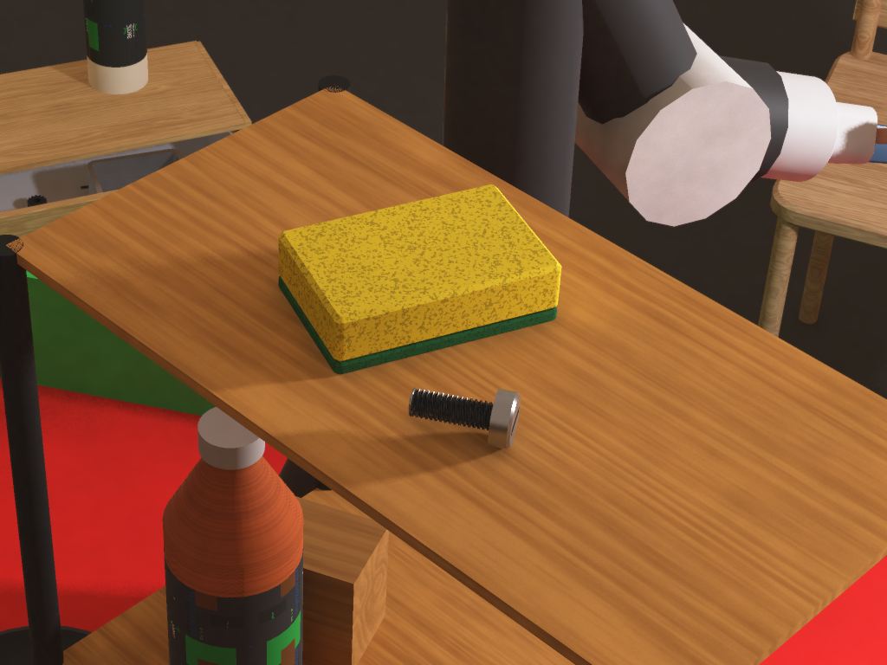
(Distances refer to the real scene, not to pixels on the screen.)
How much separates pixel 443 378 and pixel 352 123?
0.193m

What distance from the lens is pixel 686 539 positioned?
77.9 centimetres

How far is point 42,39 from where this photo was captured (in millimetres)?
3644

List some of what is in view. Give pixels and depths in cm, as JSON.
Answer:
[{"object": "bolt", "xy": [471, 413], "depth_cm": 80.9}]

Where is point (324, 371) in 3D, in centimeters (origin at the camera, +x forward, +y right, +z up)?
(84.6, -4.9, -1.6)

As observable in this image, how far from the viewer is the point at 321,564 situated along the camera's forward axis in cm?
103.8

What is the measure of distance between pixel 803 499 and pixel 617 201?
2559 mm

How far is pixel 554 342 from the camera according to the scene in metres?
0.868

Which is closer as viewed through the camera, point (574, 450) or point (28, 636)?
point (574, 450)

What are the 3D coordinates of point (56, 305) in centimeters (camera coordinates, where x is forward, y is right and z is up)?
(159.7, -29.8, 2.1)

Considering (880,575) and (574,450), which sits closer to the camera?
(574,450)

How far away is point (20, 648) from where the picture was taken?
139.0 cm

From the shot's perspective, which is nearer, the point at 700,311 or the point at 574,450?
the point at 574,450

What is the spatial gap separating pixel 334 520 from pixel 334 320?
256 mm

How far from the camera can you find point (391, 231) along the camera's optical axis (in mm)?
874

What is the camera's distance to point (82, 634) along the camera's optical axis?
138.6 cm

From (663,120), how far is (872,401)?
0.335 meters

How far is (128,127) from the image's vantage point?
8.432 feet
